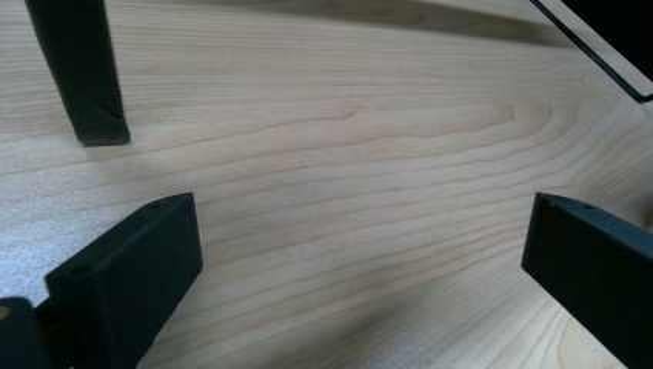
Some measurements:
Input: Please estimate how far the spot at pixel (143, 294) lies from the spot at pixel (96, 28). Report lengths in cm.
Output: 6.9 centimetres.
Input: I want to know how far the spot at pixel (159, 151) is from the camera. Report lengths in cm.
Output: 12.4 centimetres.
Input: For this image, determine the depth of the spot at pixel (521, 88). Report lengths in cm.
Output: 28.4 centimetres.
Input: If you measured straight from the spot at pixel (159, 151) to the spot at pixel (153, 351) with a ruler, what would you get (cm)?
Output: 6.9 centimetres.
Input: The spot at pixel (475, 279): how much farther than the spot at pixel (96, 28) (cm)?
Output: 6.2 centimetres.
